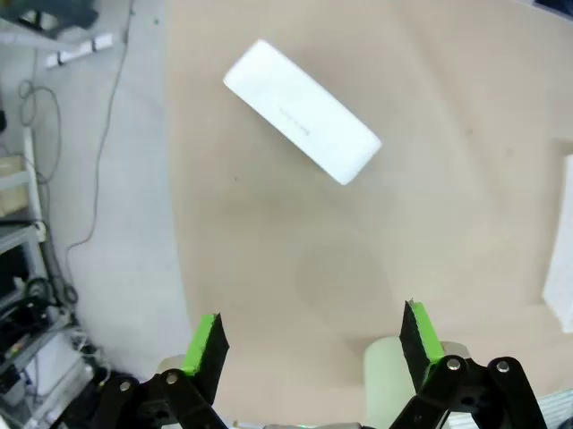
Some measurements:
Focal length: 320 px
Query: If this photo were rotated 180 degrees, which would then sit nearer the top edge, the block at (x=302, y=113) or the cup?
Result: The cup
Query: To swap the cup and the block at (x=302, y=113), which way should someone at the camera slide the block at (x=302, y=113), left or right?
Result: Right
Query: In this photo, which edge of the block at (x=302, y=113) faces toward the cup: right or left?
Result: Right
